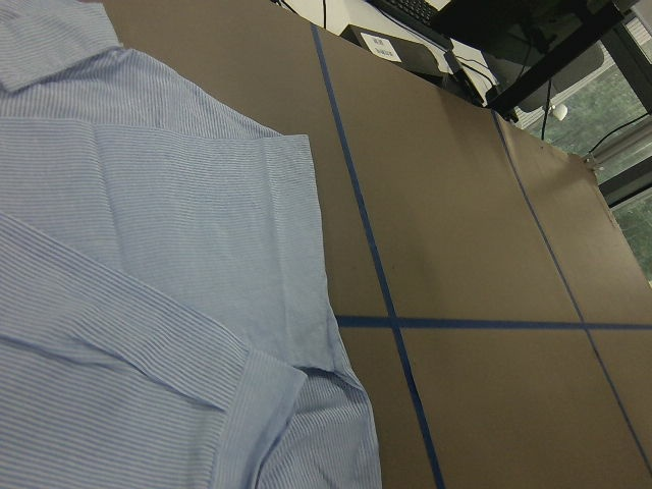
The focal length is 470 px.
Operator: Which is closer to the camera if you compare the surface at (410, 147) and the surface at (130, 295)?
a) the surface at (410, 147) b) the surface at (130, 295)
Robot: b) the surface at (130, 295)
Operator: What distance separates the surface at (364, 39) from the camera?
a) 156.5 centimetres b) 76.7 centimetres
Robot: b) 76.7 centimetres
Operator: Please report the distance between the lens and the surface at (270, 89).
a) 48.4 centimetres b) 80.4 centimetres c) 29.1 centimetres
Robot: a) 48.4 centimetres
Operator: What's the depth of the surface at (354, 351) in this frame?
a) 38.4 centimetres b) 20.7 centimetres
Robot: a) 38.4 centimetres
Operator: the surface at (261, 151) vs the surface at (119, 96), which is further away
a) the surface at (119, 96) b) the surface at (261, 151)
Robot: b) the surface at (261, 151)
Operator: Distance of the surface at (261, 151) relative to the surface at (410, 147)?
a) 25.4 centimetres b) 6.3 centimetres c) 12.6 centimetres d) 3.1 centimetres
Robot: a) 25.4 centimetres
